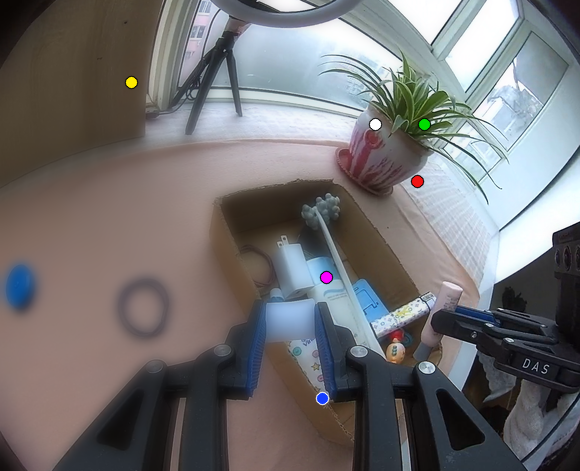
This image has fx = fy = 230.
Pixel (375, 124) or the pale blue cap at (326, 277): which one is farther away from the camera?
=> pixel (375, 124)
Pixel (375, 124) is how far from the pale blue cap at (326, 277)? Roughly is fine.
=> 11 inches
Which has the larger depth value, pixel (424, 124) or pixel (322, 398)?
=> pixel (424, 124)
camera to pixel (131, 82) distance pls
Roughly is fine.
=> 9 inches
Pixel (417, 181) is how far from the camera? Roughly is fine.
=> 24 inches
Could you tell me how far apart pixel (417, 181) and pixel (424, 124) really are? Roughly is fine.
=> 14 inches
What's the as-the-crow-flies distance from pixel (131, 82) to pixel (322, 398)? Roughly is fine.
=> 17 inches
